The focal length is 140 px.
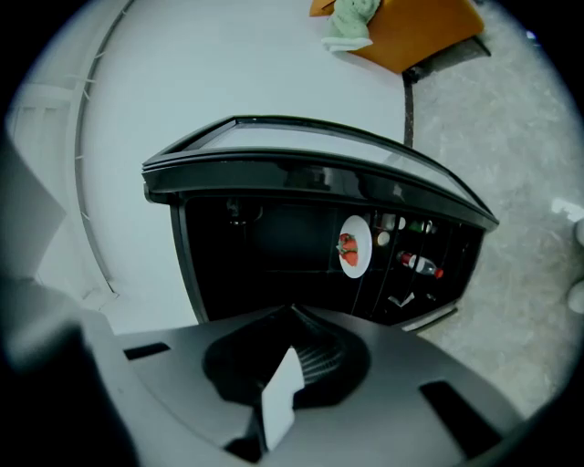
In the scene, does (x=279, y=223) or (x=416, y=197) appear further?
(x=279, y=223)

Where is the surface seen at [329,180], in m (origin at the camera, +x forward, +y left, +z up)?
(0.141, -0.040, 0.059)

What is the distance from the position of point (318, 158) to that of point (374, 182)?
0.074 metres

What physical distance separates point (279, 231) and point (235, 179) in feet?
1.222

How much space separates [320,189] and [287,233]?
36.8 cm

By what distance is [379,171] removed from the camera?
135mm

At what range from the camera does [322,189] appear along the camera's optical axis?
0.484 ft

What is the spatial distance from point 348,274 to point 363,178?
0.250 meters

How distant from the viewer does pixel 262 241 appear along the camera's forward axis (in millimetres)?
513

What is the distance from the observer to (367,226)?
0.260m

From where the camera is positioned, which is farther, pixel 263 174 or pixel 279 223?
pixel 279 223

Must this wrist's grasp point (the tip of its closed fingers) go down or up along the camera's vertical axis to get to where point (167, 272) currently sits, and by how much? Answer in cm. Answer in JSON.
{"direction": "down", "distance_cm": 19.3}

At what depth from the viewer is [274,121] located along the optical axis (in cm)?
34.3

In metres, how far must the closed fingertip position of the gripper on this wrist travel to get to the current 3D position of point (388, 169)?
0.181

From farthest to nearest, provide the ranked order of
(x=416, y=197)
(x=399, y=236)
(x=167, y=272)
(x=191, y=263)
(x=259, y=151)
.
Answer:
1. (x=167, y=272)
2. (x=399, y=236)
3. (x=191, y=263)
4. (x=416, y=197)
5. (x=259, y=151)

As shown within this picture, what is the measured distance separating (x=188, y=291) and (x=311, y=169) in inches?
11.62

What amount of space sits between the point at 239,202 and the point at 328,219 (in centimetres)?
34.4

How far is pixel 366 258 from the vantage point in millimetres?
261

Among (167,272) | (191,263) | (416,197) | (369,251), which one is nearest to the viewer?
(416,197)

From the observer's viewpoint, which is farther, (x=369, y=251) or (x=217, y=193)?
(x=369, y=251)

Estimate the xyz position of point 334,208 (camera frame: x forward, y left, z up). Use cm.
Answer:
(47.4, -14.9, 9.3)

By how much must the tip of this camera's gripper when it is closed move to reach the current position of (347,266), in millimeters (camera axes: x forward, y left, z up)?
(216, -142, -27)

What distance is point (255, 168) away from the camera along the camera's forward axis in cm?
12.9

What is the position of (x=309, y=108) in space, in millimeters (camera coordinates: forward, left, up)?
(549, -87, 639)

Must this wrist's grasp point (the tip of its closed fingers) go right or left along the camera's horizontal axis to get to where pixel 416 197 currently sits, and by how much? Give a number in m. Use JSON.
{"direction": "right", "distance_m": 0.187}

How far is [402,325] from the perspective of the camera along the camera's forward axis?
1.022 feet

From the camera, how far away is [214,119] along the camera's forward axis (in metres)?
0.516
